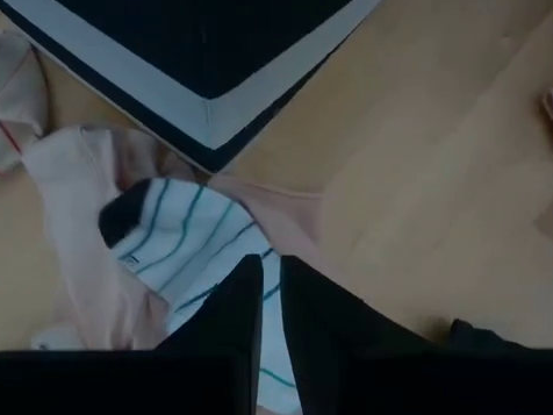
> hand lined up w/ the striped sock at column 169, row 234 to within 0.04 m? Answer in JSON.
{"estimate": false}
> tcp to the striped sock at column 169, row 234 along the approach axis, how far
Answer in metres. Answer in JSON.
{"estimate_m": 0.114}
